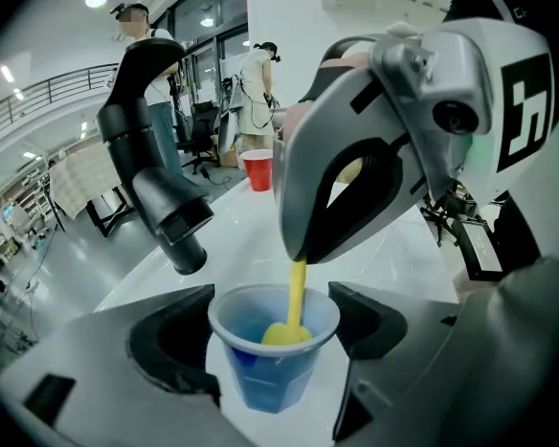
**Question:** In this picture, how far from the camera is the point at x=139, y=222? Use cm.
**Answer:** about 98.6 cm

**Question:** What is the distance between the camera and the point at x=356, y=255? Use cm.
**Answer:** about 19.2 cm

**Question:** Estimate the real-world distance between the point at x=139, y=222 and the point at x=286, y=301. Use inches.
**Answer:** about 61.4 in

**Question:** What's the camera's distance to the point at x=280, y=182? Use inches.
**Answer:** about 3.2 in

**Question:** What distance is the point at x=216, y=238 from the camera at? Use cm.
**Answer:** about 19.9 cm

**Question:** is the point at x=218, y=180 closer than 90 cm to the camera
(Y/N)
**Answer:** N

